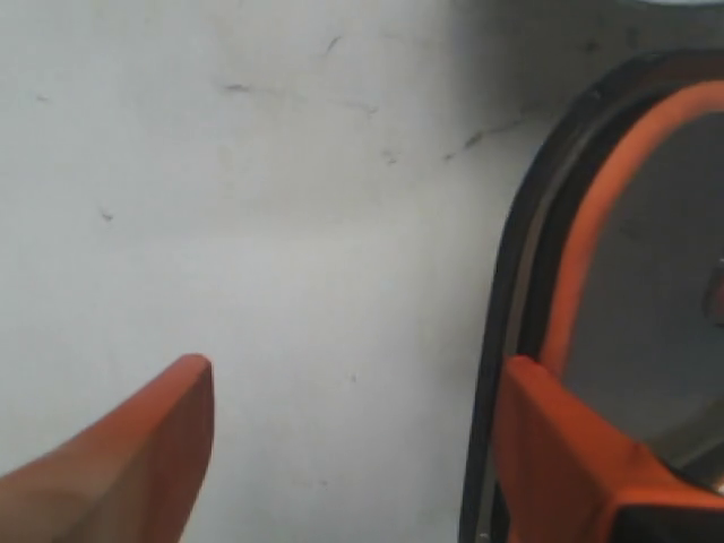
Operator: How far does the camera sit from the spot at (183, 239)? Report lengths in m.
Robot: About 0.195m
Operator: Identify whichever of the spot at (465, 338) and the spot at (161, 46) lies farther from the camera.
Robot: The spot at (465, 338)
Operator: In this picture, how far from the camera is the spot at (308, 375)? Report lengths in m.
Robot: About 0.220m
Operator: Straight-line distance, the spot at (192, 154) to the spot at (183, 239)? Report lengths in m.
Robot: About 0.030m
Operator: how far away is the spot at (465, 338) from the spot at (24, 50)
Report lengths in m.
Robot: About 0.183m
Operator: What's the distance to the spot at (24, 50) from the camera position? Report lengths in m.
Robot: About 0.170m
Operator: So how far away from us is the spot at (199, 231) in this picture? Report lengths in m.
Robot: About 0.195m
